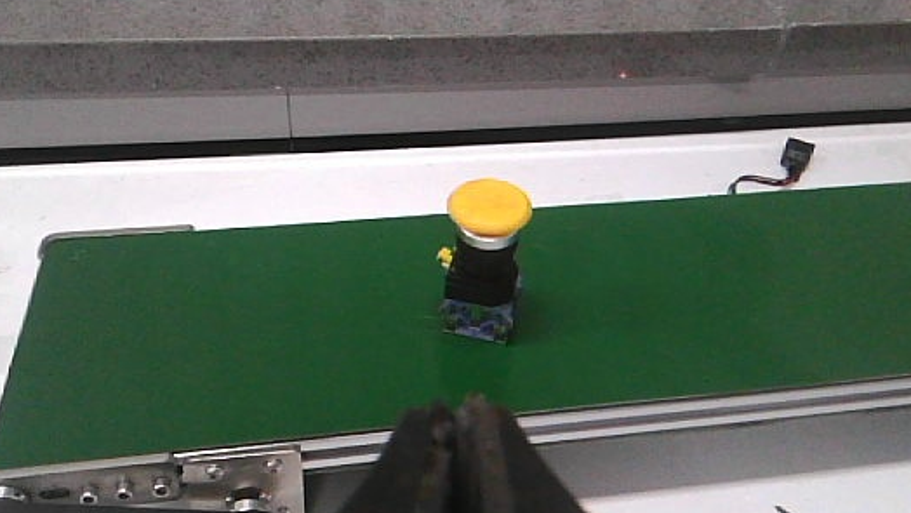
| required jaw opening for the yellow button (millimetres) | 36 |
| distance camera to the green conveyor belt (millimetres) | 406 |
